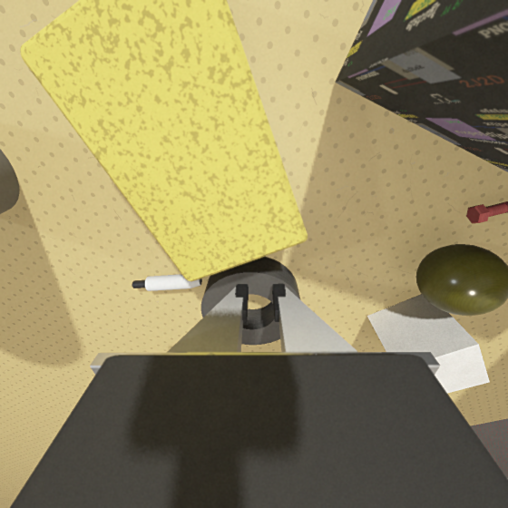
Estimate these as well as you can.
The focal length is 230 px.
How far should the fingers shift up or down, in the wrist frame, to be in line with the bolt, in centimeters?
up by 4.3 cm
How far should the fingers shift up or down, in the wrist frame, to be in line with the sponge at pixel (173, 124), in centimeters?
up by 8.3 cm
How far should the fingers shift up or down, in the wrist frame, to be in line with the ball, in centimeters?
up by 1.7 cm
